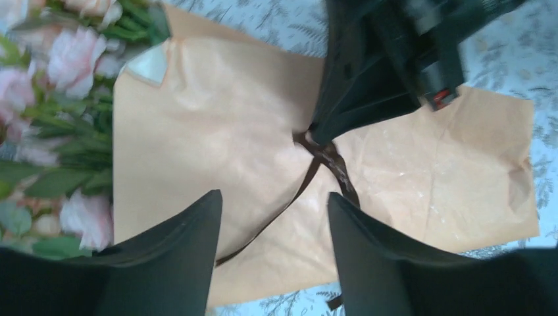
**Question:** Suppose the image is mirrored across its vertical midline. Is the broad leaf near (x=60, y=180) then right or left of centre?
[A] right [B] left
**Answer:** [A]

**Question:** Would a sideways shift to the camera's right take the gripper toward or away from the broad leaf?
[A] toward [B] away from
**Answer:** [B]

